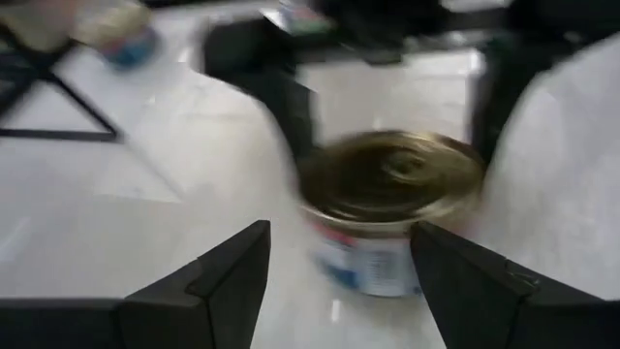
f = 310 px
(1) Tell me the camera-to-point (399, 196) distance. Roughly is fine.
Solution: approximately 14 centimeters
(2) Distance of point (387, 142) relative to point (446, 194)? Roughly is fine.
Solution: approximately 4 centimeters
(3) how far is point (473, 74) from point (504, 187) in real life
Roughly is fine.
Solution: approximately 11 centimeters
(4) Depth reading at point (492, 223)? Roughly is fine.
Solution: approximately 18 centimeters
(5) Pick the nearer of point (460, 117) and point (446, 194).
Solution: point (446, 194)
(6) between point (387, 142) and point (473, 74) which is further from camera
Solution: point (473, 74)
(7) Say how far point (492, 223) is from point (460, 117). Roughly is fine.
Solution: approximately 9 centimeters
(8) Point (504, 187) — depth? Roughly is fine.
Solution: approximately 19 centimeters
